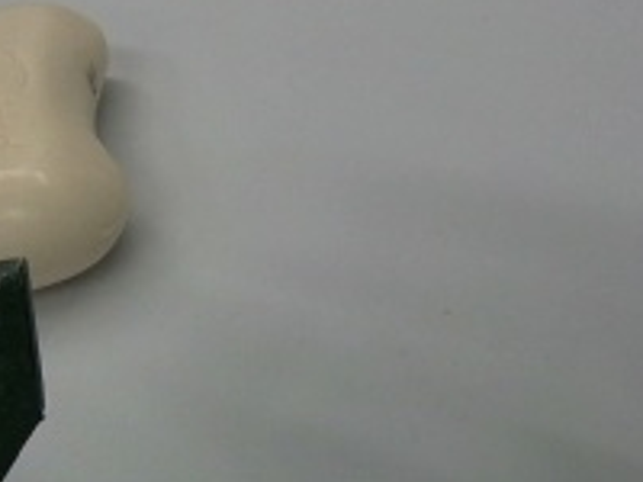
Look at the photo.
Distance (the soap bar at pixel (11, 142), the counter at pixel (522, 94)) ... 5.0 in.
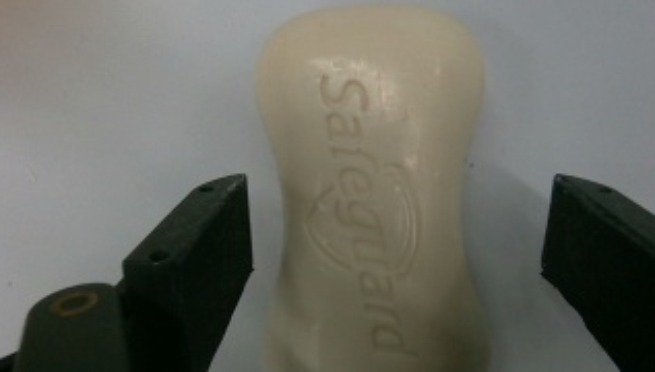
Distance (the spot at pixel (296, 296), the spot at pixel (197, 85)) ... 2.6 in.
